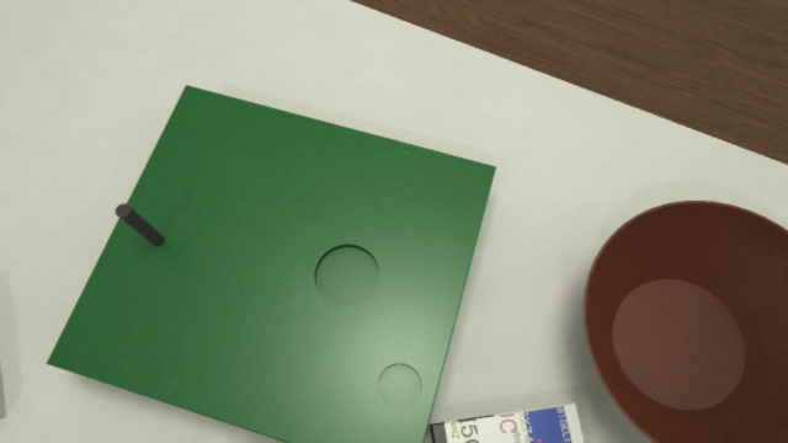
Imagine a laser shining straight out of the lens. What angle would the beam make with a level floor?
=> 69°
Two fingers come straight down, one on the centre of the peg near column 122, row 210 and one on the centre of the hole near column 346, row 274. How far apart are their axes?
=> 10.0 centimeters
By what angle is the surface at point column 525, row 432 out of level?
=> 0°
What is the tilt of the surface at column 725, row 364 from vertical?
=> 90°
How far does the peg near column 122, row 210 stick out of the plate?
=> 4.2 centimeters
